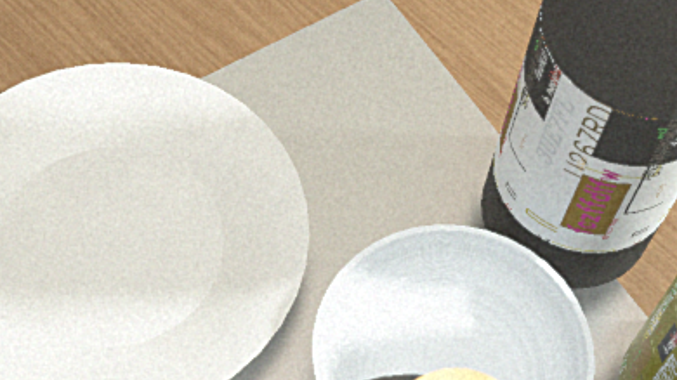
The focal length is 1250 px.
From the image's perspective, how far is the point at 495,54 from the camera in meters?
0.69

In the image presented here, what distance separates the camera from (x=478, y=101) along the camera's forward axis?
67.1 cm

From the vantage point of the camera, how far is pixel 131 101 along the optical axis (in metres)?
0.64

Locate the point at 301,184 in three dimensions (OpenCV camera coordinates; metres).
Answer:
(-0.018, -0.003, 0.618)

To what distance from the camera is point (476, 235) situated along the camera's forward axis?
593mm

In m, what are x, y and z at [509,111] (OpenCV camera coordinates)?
(0.077, -0.035, 0.567)

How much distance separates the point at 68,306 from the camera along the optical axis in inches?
23.44

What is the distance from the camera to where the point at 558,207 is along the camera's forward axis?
0.56 m

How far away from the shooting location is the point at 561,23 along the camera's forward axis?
1.569ft

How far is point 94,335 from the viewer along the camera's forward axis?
0.59 m
